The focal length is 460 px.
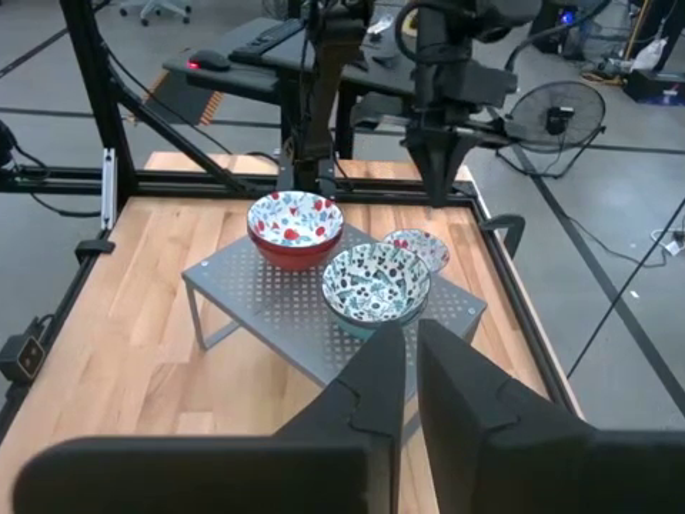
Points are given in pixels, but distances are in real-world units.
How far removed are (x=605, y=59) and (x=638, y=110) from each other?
0.843 meters

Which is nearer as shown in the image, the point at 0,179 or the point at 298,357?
the point at 298,357

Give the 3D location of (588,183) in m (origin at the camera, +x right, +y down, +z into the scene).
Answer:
(1.532, -0.456, 2.779)

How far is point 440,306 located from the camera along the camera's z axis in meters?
0.576

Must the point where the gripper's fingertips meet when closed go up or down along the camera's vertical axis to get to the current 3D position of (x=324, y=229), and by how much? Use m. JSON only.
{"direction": "up", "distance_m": 0.054}

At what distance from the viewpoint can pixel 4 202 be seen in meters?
2.153

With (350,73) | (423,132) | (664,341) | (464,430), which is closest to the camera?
(464,430)

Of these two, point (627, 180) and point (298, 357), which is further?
point (627, 180)

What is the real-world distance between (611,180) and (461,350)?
3.265m

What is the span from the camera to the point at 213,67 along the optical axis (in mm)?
1289

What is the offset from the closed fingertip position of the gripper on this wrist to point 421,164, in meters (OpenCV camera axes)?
(0.066, -0.115, 0.370)

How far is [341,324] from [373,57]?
96.8 centimetres

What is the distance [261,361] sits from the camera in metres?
0.670

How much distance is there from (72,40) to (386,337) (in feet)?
2.809

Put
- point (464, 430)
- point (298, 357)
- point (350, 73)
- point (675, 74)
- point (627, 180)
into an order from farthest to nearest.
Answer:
point (675, 74) > point (627, 180) > point (350, 73) > point (298, 357) > point (464, 430)

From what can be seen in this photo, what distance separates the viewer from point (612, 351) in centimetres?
178.0

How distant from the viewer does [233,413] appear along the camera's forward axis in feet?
1.996

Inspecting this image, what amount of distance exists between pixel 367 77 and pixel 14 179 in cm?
78.7

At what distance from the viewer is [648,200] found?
2691mm

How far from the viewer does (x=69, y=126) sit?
2.671 m

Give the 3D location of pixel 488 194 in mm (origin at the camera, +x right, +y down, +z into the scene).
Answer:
(838, -354, 2596)

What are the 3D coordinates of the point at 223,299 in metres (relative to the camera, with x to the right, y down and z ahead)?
(-0.141, 0.051, 0.563)

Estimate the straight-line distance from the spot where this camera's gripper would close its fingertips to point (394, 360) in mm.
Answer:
27

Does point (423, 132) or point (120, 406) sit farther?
point (120, 406)

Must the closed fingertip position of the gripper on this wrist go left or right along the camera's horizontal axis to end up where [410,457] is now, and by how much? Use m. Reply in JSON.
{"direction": "right", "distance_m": 0.069}

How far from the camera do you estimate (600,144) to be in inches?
126.16

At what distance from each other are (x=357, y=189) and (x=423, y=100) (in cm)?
56.3
